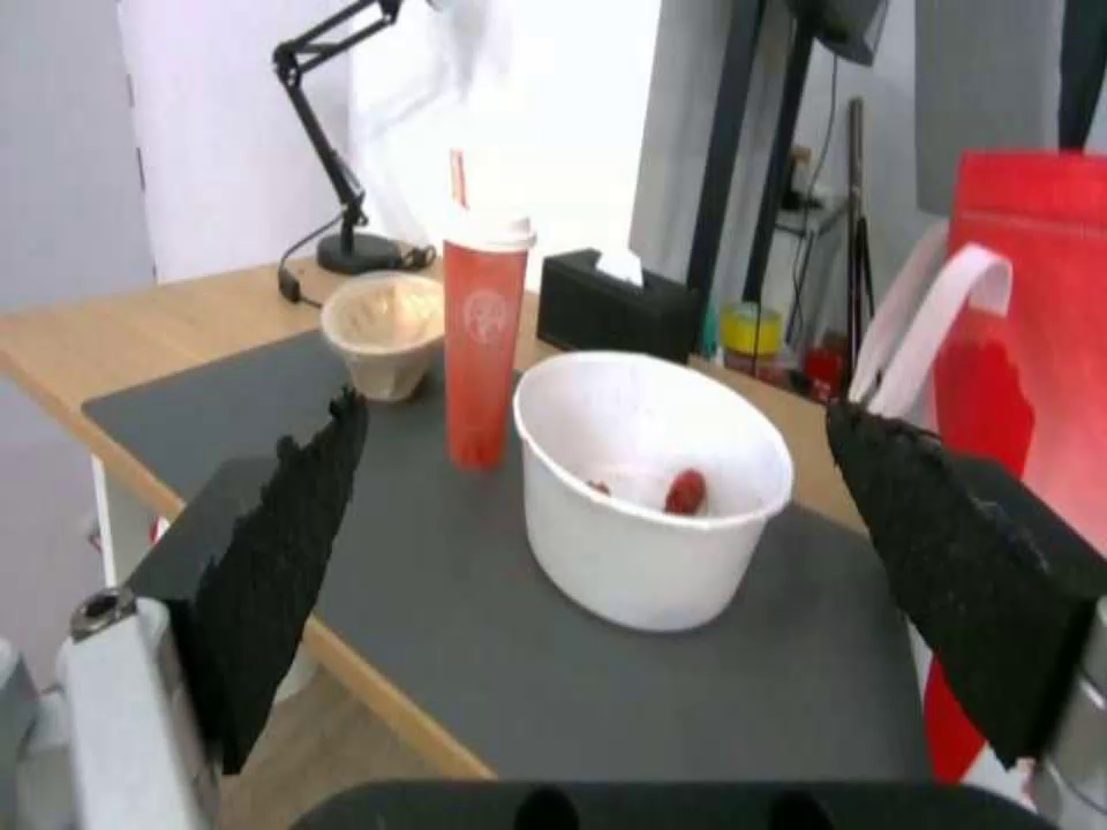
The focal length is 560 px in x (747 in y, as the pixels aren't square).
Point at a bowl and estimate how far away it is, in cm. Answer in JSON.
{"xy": [617, 419], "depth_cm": 57.8}
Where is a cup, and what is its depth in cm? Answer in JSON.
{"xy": [486, 249], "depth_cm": 47.9}
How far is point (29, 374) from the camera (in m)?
0.581
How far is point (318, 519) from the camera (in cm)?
9.8
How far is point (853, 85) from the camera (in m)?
2.792
